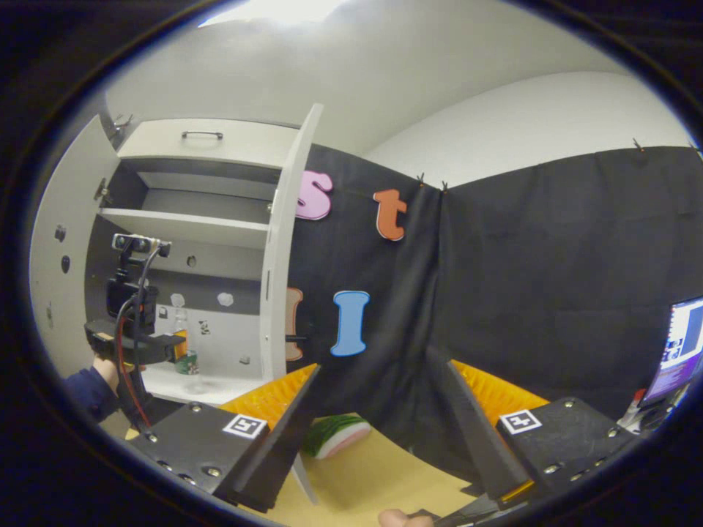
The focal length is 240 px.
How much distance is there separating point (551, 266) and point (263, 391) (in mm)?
947

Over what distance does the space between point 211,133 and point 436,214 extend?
1064mm

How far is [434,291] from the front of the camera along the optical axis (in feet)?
3.48

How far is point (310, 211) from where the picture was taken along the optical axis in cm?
85.9

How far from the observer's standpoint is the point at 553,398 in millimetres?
480

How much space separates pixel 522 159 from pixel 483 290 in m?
0.87

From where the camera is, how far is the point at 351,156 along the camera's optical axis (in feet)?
3.18

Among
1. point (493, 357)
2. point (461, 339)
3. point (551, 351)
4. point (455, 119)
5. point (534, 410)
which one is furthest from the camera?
point (455, 119)

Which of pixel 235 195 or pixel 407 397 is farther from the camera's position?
pixel 407 397

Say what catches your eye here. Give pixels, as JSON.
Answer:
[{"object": "wooden table", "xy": [365, 479]}]

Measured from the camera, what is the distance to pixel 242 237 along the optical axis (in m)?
0.53

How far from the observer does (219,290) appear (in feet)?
2.09

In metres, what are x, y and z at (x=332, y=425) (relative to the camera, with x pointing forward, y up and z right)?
(0.660, -0.661, -0.093)

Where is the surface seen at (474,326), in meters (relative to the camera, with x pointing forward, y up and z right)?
(0.866, -0.304, 0.519)

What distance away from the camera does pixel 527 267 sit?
72.0cm

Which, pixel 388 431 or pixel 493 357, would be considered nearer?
pixel 493 357

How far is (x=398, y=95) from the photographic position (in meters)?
1.39

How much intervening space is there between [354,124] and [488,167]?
1370mm
